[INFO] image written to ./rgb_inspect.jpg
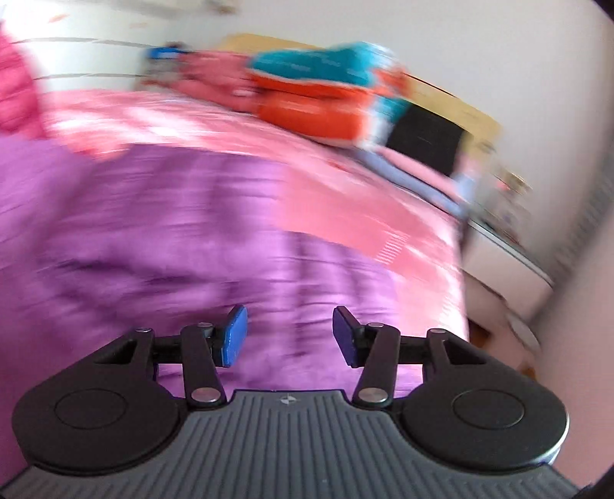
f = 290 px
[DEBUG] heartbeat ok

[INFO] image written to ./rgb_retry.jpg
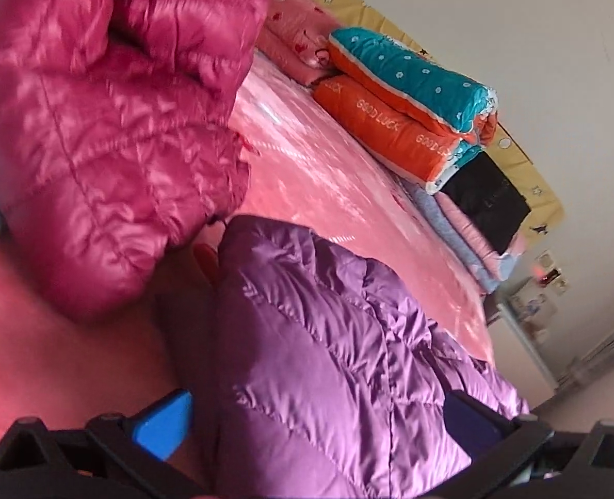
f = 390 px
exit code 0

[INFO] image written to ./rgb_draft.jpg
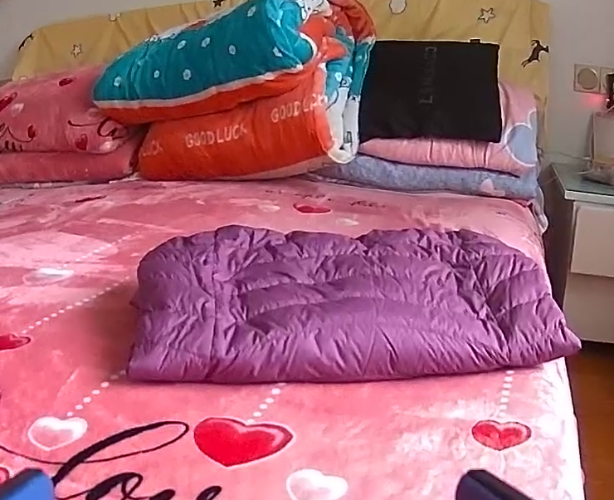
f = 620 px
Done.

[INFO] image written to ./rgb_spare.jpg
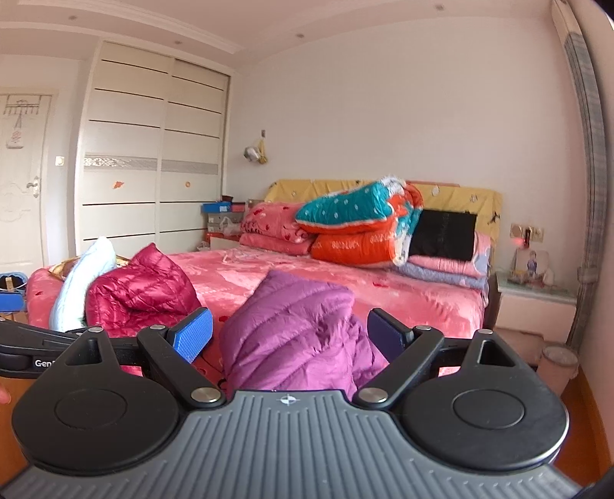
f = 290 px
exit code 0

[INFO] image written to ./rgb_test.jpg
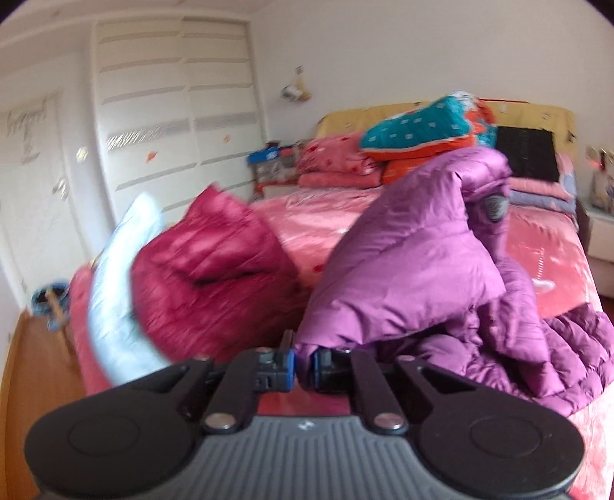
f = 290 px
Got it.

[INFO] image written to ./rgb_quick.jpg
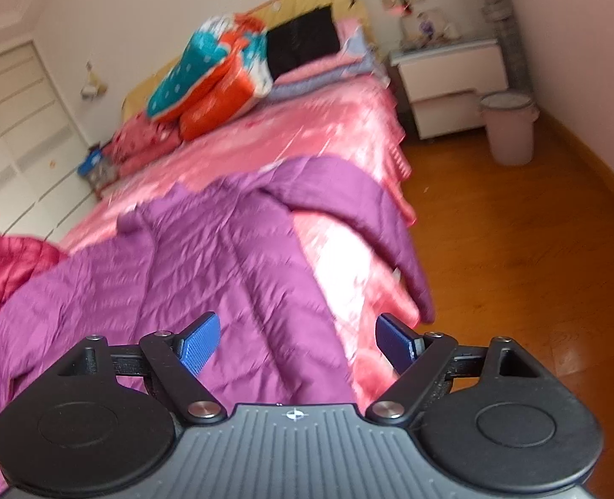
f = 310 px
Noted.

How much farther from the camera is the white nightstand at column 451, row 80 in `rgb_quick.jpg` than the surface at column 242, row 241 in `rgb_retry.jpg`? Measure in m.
0.88
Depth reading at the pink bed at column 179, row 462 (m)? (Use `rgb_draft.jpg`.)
0.48
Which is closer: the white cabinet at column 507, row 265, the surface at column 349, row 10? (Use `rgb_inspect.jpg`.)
white cabinet at column 507, row 265
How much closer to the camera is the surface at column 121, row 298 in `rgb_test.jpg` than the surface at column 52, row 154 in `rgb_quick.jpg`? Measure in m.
1.56
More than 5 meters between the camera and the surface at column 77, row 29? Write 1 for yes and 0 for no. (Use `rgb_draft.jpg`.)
0
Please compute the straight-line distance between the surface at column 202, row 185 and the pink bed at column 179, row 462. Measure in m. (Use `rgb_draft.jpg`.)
1.08
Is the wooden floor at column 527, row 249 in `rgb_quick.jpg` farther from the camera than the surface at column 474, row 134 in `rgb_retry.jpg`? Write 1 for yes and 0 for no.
0
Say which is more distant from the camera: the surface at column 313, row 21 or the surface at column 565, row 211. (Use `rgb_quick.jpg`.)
surface at column 313, row 21
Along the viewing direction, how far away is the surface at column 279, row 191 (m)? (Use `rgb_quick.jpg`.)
0.44
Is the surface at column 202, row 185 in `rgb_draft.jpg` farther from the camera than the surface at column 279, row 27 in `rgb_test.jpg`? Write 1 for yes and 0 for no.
0
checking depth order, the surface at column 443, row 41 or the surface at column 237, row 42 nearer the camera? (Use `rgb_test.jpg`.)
surface at column 443, row 41
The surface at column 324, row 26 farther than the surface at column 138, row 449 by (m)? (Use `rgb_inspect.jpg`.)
1.31
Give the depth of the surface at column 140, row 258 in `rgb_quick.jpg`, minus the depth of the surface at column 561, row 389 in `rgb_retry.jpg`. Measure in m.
-1.01
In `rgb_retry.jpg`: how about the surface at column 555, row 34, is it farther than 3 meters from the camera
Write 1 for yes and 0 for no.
0
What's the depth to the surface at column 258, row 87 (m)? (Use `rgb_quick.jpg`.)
1.18
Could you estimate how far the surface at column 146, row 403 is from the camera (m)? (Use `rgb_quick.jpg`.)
0.06
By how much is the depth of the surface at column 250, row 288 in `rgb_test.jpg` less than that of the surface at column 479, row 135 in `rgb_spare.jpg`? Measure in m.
0.95
